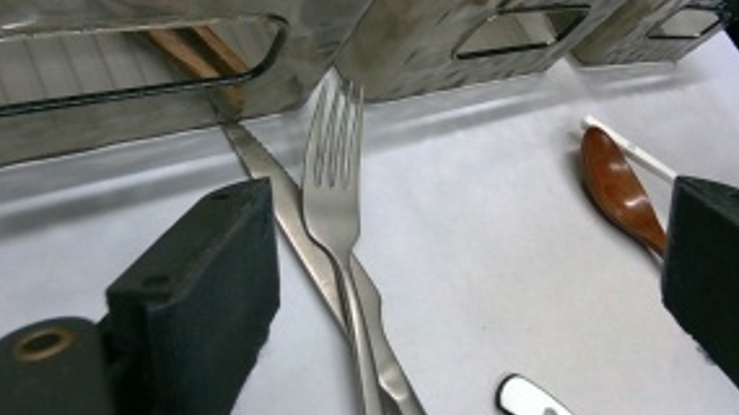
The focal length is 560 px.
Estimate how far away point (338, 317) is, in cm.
19.6
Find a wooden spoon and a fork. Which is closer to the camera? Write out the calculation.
Wooden spoon: at (615, 190), depth: about 30.0 cm
Fork: at (330, 175), depth: about 22.3 cm
Comparison: 22.3 < 30.0
Closer to the camera: fork
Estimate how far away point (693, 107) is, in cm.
43.1
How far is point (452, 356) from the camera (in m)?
0.215
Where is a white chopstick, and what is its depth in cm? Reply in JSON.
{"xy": [662, 167], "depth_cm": 35.4}
